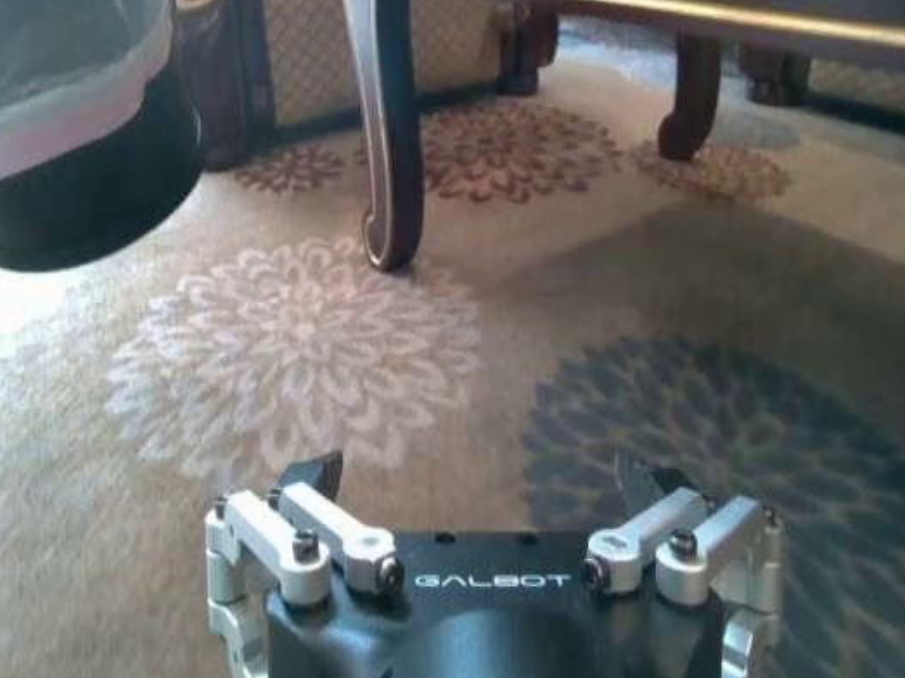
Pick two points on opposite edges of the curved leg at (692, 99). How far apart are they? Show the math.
Real span: about 8.0 cm
Edge pixels: (675, 96), (715, 104)
Span in pixels = sqrt((715 - 675)^2 + (104 - 96)^2) = 41 px
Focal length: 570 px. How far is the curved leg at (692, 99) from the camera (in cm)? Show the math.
Distance = focal length * real span / span in pixels = 570 * 8.0 / 41 = 111.2 cm
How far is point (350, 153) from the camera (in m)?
1.230
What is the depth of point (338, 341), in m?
0.699
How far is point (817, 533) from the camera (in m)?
0.484
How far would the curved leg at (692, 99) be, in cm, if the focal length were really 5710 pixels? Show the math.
Distance = focal length * real span / span in pixels = 5710 * 8.0 / 41 = 1114.1 cm
